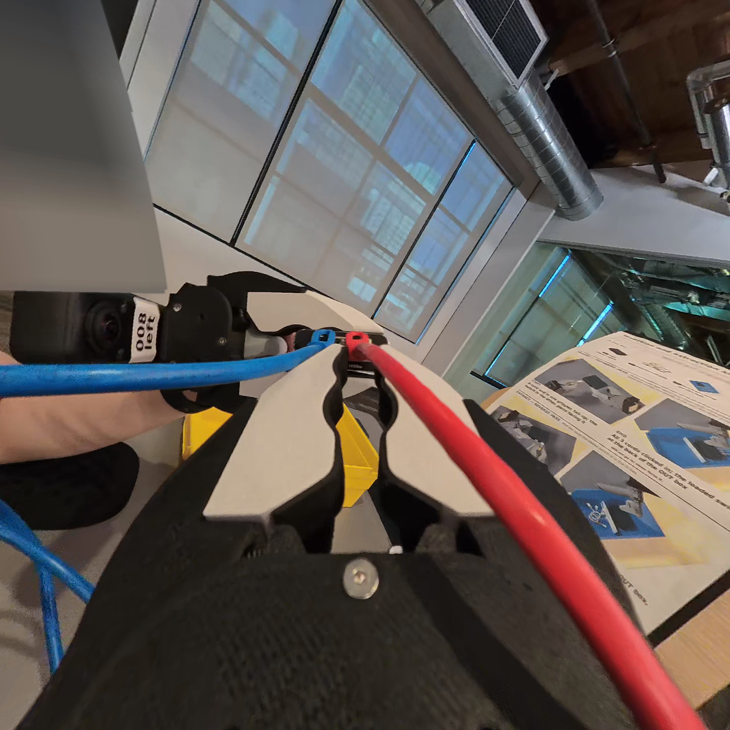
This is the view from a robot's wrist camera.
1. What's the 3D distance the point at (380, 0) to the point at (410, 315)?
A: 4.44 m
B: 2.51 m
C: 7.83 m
B
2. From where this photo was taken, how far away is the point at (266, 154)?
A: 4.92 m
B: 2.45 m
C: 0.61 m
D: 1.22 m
B
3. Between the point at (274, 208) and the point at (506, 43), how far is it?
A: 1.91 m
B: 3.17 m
A
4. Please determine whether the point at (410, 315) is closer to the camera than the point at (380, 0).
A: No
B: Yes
A
